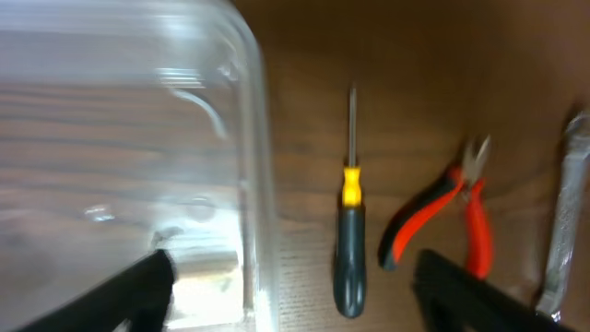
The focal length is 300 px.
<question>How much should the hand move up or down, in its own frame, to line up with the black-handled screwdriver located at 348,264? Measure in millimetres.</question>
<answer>down by 66 mm</answer>
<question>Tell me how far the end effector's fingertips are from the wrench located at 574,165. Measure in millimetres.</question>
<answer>247 mm</answer>
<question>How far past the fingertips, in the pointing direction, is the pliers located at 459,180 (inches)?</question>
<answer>4 in</answer>
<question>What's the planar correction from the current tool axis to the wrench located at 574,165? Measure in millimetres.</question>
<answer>right by 209 mm; down by 21 mm</answer>
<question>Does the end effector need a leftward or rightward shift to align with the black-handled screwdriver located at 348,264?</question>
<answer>right</answer>
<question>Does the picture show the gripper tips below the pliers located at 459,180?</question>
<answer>yes</answer>
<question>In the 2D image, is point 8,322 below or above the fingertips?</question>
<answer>below</answer>
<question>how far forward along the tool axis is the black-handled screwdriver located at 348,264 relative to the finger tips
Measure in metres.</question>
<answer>0.08 m</answer>
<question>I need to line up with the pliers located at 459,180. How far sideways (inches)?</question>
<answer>right by 4 in</answer>
